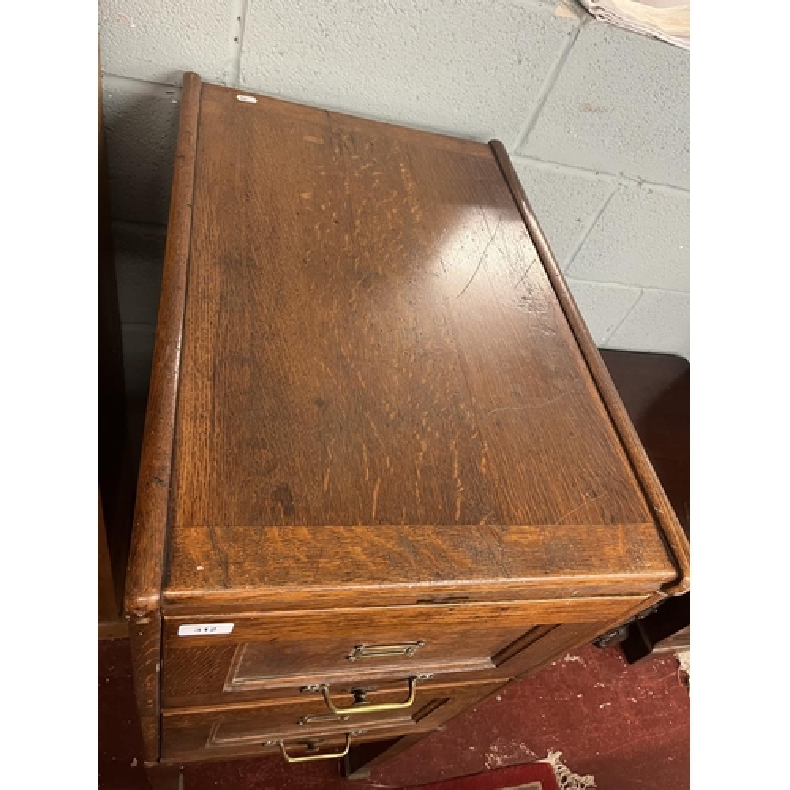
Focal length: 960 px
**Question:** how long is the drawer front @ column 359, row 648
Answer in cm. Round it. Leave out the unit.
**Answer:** 38

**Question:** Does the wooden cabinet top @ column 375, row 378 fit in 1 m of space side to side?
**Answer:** Yep.

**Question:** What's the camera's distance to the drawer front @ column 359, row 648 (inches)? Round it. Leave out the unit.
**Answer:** 31

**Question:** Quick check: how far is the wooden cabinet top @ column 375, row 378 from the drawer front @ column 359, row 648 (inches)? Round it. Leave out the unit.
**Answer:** 9

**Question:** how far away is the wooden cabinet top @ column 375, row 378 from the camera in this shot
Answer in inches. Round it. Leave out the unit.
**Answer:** 30

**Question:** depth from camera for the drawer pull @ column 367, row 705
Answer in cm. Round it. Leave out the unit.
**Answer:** 88

